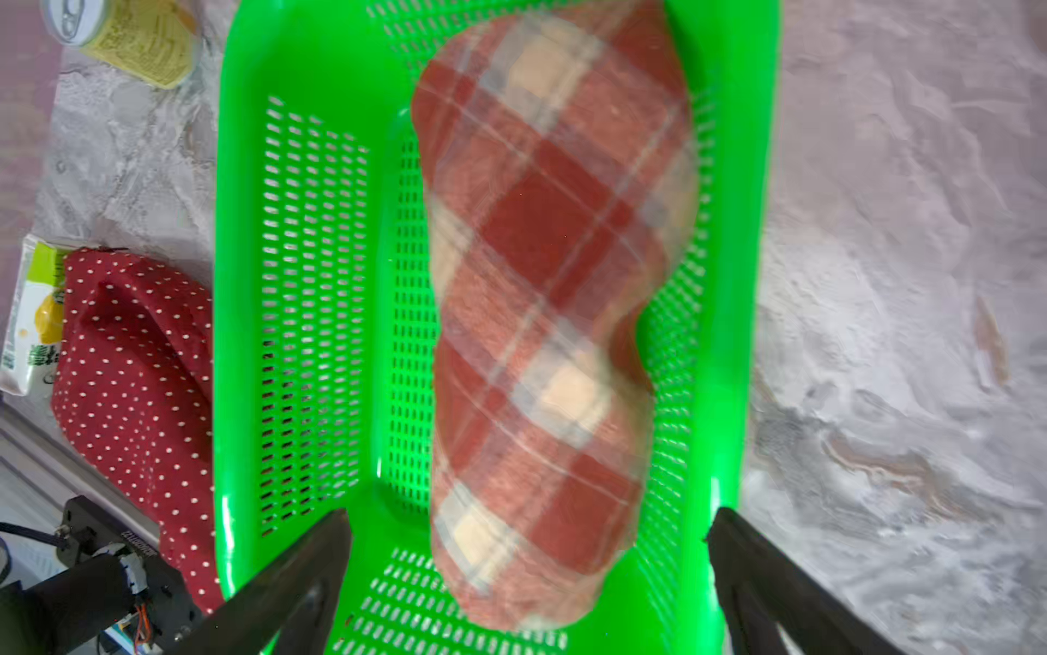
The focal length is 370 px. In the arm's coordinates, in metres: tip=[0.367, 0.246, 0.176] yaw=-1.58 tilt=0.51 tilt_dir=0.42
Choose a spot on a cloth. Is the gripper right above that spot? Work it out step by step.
Cloth: at (550, 105)
Spot straight below the gripper: (561, 444)
Gap right in the image ≈ -0.003 m
Gap up in the image ≈ 0.135 m
Image right, in the arm's axes = (cos(yaw), sin(yaw)) = (cos(-1.58), sin(-1.58)) = (-0.009, -1.000)
Image up, in the arm's axes = (-sin(yaw), cos(yaw)) = (1.000, -0.009)
Move = gap right · image right + gap up · image up = -0.003 · (-0.009, -1.000) + 0.135 · (1.000, -0.009) = (0.135, 0.002) m
Target = tip + move = (0.367, 0.246) + (0.135, 0.002) = (0.502, 0.248) m
Distance to move = √(0.135² + 0.002²) = 0.135 m
Lined up (within 0.02 m)? 0.135 ≥ 0.02, so no
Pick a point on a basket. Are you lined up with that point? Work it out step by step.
Basket: at (325, 312)
Spot straight below the gripper: (561, 444)
Gap right in the image ≈ -0.170 m
Gap up in the image ≈ 0.055 m
Image right, in the arm's axes = (cos(yaw), sin(yaw)) = (cos(-1.58), sin(-1.58)) = (-0.009, -1.000)
Image up, in the arm's axes = (-sin(yaw), cos(yaw)) = (1.000, -0.009)
Move = gap right · image right + gap up · image up = -0.170 · (-0.009, -1.000) + 0.055 · (1.000, -0.009) = (0.057, 0.170) m
Target = tip + move = (0.367, 0.246) + (0.057, 0.170) = (0.424, 0.416) m
Distance to move = √(0.057² + 0.170²) = 0.179 m
Lined up (within 0.02 m)? 0.179 ≥ 0.02, so no
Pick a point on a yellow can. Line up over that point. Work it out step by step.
Yellow can: at (143, 35)
Spot straight below the gripper: (561, 444)
Gap right in the image ≈ -0.338 m
Gap up in the image ≈ 0.259 m
Image right, in the arm's axes = (cos(yaw), sin(yaw)) = (cos(-1.58), sin(-1.58)) = (-0.009, -1.000)
Image up, in the arm's axes = (-sin(yaw), cos(yaw)) = (1.000, -0.009)
Move = gap right · image right + gap up · image up = -0.338 · (-0.009, -1.000) + 0.259 · (1.000, -0.009) = (0.262, 0.336) m
Target = tip + move = (0.367, 0.246) + (0.262, 0.336) = (0.629, 0.582) m
Distance to move = √(0.262² + 0.336²) = 0.426 m
Lined up already (within 0.02 m)? 0.426 ≥ 0.02, so no
